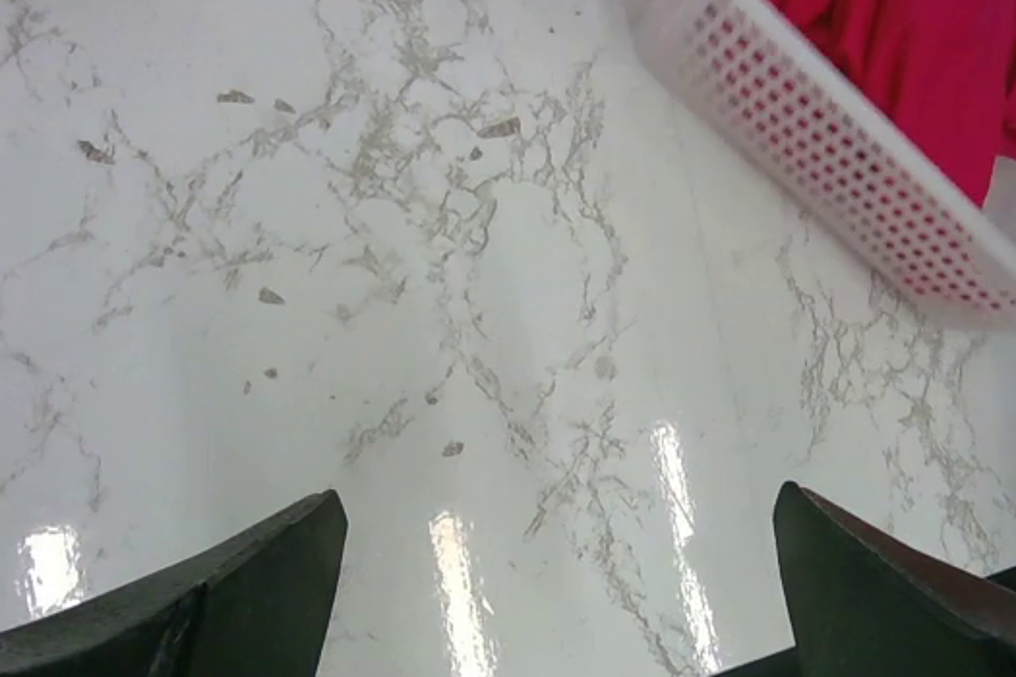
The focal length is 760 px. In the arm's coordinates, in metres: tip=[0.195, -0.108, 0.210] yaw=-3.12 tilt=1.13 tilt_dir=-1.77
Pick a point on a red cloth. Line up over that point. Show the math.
Red cloth: pixel (933, 33)
Going straight down, the gripper lands at: (364, 542)
Gap right in the image ≈ 0.273 m
Gap up in the image ≈ 0.271 m
Image right, in the arm's axes = (cos(yaw), sin(yaw)) = (cos(-3.12), sin(-3.12)) = (-1.000, -0.022)
Image up, in the arm's axes = (-sin(yaw), cos(yaw)) = (0.022, -1.000)
Move = gap right · image right + gap up · image up = 0.273 · (-1.000, -0.022) + 0.271 · (0.022, -1.000) = (-0.267, -0.277) m
Target = tip + move = (0.195, -0.108) + (-0.267, -0.277) = (-0.072, -0.385) m
Distance to move = √((-0.267)² + (-0.277)²) = 0.385 m
Lined up to begin with (within 0.02 m)? 0.385 ≥ 0.02, so no
